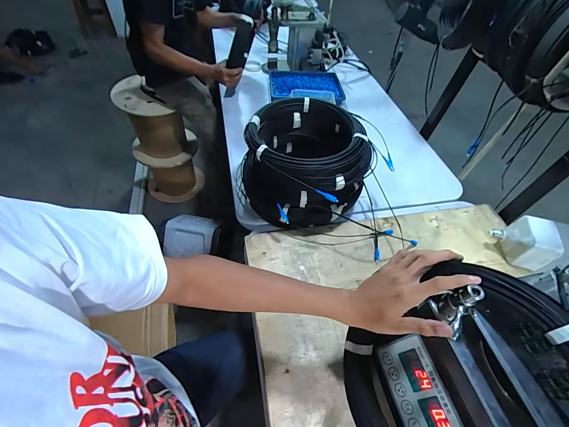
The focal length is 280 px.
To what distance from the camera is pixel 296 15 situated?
128.1 cm

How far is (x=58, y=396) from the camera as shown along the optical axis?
195mm

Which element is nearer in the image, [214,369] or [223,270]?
[223,270]

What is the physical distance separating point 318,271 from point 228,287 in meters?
0.317

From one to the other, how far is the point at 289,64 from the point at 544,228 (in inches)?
51.47

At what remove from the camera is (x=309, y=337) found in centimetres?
57.8

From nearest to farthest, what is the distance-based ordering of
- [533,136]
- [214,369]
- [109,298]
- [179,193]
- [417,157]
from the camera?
[109,298]
[214,369]
[417,157]
[533,136]
[179,193]

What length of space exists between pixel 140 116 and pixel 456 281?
1432 mm

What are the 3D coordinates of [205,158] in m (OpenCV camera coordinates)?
(-0.505, -0.348, 1.770)

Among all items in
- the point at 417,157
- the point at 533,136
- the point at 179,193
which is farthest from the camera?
the point at 179,193

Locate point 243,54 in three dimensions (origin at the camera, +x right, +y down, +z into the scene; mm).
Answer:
(-187, -718, 1258)

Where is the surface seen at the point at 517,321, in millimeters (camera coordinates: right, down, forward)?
(289, 133, 343)

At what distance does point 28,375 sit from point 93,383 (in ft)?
0.187

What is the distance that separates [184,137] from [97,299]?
1453 mm

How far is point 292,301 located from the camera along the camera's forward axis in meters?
0.421

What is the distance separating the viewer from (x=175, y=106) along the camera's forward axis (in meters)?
1.316

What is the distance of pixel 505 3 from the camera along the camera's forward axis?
649 millimetres

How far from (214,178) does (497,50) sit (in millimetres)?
1526

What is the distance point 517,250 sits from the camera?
682 mm

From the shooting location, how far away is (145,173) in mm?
1831

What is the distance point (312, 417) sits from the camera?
496mm

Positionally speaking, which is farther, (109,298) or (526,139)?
(526,139)

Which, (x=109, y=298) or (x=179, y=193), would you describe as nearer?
(x=109, y=298)
